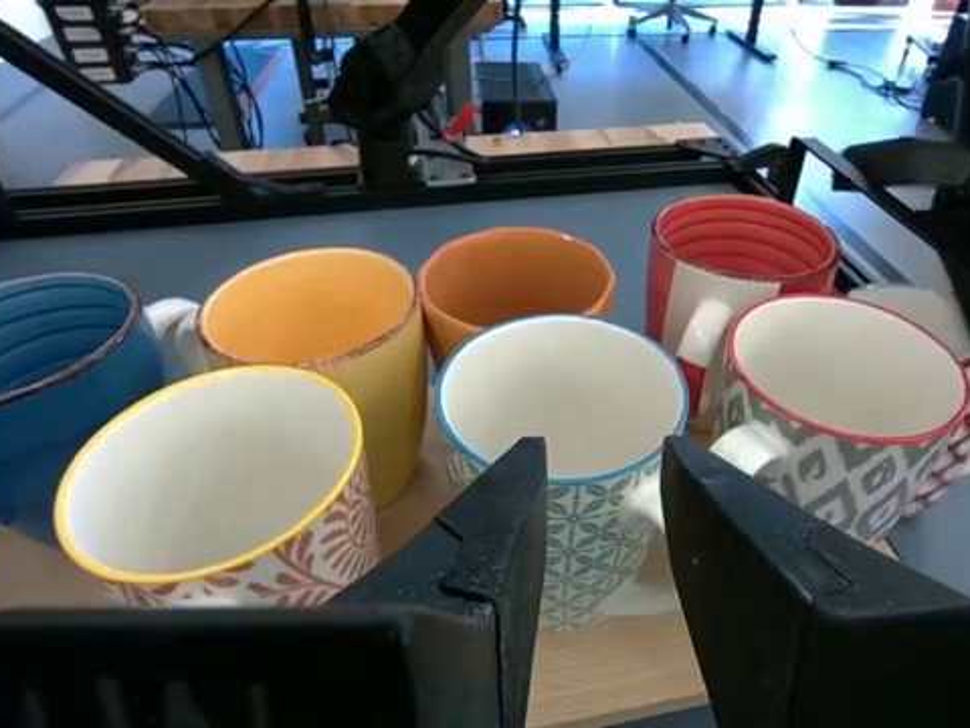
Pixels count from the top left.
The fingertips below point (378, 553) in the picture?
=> no
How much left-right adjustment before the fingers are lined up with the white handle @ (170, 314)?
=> 18.2 cm left
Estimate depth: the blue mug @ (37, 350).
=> 28.3 cm
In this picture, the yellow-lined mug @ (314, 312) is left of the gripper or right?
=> left
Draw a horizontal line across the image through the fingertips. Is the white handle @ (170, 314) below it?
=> no
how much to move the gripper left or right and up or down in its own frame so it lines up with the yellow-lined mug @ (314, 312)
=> 12.0 cm left, then 3.0 cm down
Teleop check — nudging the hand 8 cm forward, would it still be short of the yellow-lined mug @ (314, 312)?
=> yes
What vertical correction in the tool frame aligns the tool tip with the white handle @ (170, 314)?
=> 2.9 cm down
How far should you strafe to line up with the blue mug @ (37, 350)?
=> 23.5 cm left
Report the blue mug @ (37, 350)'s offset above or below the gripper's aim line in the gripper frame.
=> 4.1 cm down
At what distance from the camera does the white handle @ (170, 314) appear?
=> 29.2 cm
